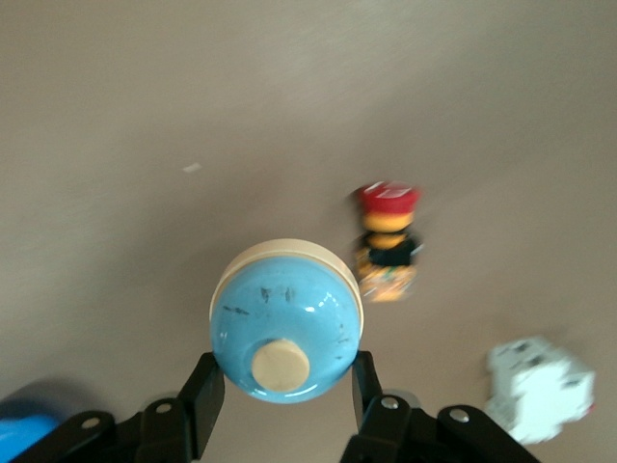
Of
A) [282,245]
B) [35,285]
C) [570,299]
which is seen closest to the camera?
[282,245]

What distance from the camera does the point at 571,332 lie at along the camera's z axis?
0.328m

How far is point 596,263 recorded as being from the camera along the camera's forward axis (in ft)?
1.012

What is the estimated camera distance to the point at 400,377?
32.2 cm

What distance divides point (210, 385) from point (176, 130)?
0.168 meters

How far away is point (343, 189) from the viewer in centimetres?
26.5

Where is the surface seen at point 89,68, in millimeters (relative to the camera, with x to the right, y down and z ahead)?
(-134, -100, 224)

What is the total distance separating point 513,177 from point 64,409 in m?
0.393

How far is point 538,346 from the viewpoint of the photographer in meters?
0.312

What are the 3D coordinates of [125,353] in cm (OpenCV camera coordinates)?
(-14.2, 9.3, 28.5)

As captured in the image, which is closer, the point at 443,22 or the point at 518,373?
the point at 443,22

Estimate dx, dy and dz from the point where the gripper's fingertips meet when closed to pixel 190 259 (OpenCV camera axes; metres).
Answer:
(-0.076, -0.040, 0.105)

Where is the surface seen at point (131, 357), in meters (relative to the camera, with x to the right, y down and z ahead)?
(-0.139, 0.096, 0.287)

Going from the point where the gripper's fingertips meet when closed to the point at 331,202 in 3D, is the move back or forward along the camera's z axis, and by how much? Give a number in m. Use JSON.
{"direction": "forward", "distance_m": 0.103}

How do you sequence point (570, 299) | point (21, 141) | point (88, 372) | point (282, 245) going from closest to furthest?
point (282, 245) → point (21, 141) → point (88, 372) → point (570, 299)

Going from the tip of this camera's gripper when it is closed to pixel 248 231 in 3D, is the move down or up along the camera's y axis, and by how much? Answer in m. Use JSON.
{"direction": "up", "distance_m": 0.061}

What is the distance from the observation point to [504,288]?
0.306 m

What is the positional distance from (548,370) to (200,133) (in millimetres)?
317

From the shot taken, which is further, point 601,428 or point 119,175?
point 601,428

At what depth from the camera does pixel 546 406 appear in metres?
0.303

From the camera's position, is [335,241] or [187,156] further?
[335,241]

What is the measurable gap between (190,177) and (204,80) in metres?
0.063

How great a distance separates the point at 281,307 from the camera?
0.416 ft

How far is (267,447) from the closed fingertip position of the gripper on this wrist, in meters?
0.212

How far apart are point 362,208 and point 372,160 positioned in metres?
0.035

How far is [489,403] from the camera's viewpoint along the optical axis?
0.340 m

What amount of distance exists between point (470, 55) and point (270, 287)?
0.217m
